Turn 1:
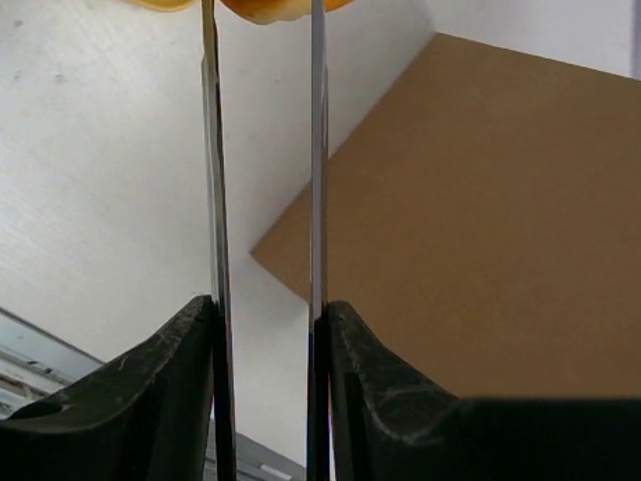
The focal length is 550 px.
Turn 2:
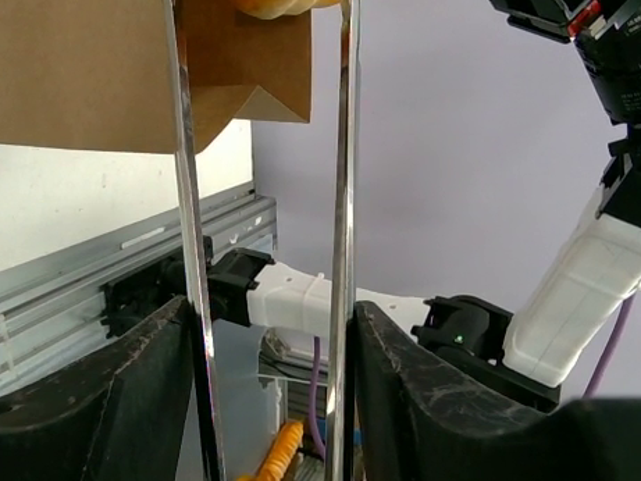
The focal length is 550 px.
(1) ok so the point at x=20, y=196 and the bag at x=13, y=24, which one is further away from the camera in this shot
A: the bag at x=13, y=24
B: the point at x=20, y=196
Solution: B
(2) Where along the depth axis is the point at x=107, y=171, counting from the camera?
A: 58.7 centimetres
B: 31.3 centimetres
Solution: A
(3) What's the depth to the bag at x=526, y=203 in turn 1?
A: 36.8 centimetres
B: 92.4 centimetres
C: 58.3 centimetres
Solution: A
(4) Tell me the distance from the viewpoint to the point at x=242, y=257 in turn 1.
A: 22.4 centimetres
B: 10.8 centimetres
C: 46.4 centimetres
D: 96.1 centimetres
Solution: C
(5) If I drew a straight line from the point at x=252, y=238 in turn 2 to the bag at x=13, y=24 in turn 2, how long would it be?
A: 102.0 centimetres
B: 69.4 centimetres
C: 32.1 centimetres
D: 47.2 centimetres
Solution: B
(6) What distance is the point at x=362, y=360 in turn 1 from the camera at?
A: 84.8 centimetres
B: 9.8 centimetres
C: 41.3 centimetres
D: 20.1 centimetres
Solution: B
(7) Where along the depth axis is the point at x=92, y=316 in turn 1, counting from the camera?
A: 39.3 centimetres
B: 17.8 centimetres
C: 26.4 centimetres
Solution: A
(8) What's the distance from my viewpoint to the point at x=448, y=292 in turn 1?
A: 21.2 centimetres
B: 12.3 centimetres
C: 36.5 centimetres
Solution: C
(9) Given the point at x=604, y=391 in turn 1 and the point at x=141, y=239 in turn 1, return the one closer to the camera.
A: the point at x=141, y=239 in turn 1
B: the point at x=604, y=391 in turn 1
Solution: B
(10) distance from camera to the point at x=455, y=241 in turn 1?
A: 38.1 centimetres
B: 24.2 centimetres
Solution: A
